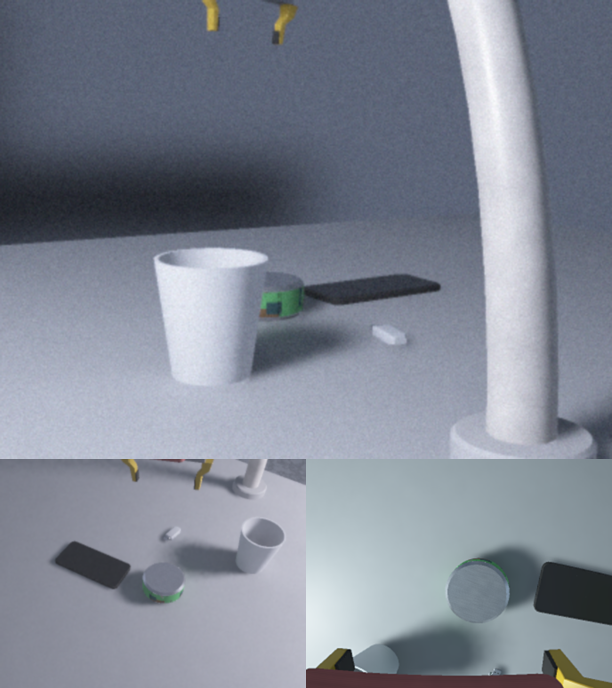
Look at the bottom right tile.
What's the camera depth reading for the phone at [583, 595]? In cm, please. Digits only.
35.0

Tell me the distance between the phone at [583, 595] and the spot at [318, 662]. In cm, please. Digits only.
49.1

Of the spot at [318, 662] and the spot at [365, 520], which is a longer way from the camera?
spot at [318, 662]

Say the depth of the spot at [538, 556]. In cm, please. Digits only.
35.8

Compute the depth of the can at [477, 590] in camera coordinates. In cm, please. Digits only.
34.5

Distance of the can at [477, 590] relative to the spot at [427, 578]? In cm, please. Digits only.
8.5

